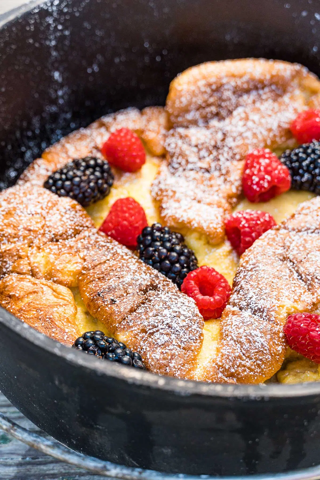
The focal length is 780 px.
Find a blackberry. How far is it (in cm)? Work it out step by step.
Location: (107, 349)
Edge pixels: (76, 339), (145, 367)
Apparent span = √((145 - 76)² + (367 - 339)²) = 74 px
Physical span ≈ 2.5 cm
Depth = focal length · physical span / apparent span = 780 · 2.5 / 74 = 26.4 cm
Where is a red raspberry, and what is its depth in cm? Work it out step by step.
Location: (264, 176)
Edge pixels: (263, 148), (265, 201)
Apparent span = √((265 - 263)² + (201 - 148)²) = 53 px
Physical span ≈ 2.3 cm
Depth = focal length · physical span / apparent span = 780 · 2.3 / 53 = 33.8 cm
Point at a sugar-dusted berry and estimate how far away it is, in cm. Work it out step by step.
Location: (207, 291)
Edge pixels: (195, 270), (220, 315)
Apparent span = √((220 - 195)² + (315 - 270)²) = 51 px
Physical span ≈ 2.1 cm
Depth = focal length · physical span / apparent span = 780 · 2.1 / 51 = 32.1 cm
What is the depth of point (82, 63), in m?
0.388
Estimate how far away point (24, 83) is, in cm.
36.8
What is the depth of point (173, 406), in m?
0.232
